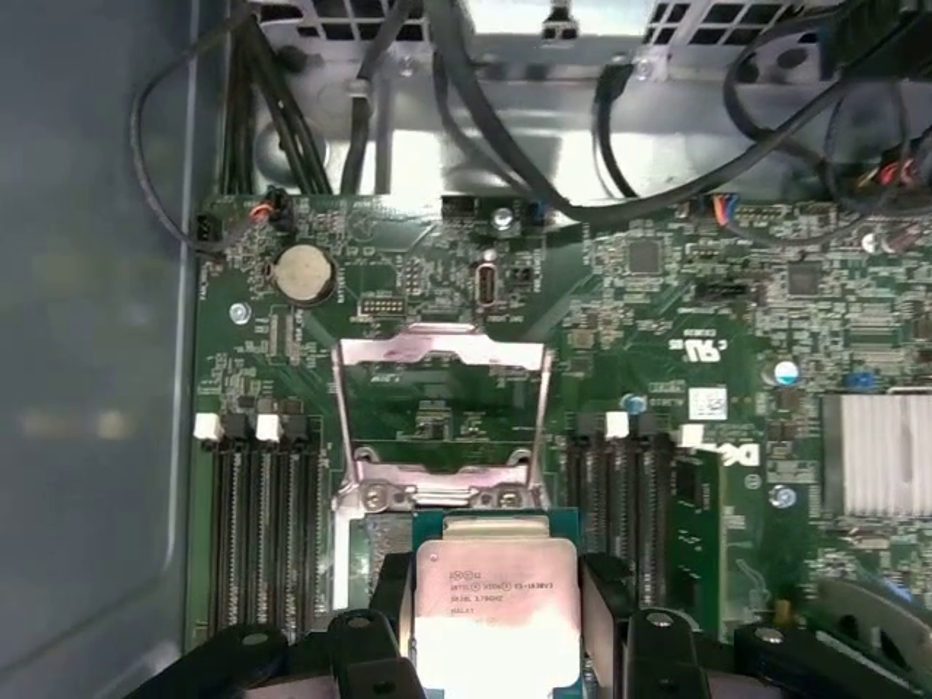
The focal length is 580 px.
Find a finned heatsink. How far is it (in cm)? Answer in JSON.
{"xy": [874, 452], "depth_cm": 19.4}
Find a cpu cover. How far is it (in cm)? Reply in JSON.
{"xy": [443, 350], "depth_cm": 20.6}
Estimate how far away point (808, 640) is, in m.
0.10
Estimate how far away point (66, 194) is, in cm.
14.4
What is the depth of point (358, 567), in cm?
20.0
